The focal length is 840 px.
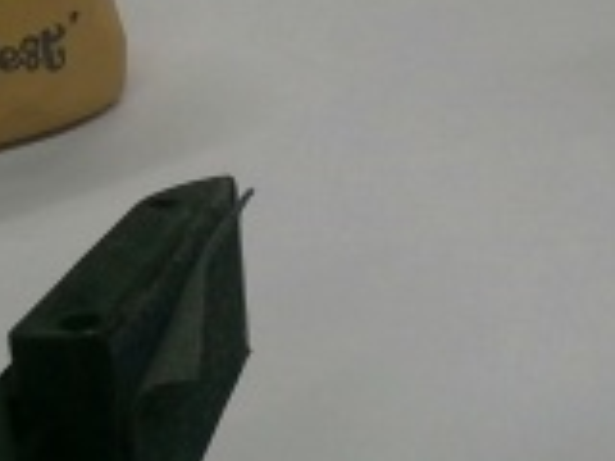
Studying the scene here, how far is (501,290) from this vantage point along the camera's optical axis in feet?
0.76

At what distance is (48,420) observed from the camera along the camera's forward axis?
72 mm

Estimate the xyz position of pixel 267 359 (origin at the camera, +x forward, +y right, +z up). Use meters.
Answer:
(0.212, -0.009, -0.032)

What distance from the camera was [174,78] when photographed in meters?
0.31

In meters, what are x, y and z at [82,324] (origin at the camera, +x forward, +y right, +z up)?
(0.072, -0.018, -0.008)

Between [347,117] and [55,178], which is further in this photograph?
[347,117]

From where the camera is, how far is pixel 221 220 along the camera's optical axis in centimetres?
9.2

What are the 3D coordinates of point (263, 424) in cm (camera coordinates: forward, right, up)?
(19.7, -0.9, -4.4)

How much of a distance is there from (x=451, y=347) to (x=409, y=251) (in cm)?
3.7

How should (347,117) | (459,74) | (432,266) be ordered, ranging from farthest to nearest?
(459,74), (347,117), (432,266)

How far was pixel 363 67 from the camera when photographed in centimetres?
31.9

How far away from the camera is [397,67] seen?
1.050 ft

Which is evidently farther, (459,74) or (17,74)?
(459,74)

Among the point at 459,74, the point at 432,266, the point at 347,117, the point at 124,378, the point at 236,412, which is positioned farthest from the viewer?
the point at 459,74

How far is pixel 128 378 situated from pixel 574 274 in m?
0.19

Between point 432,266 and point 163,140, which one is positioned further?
point 163,140

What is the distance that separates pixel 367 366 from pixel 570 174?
109mm

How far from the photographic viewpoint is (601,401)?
20.1cm

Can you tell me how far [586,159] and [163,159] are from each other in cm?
14.0

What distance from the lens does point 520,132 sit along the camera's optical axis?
288 mm

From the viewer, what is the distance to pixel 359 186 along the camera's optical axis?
0.26 m

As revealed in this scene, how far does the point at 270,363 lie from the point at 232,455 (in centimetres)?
2.7
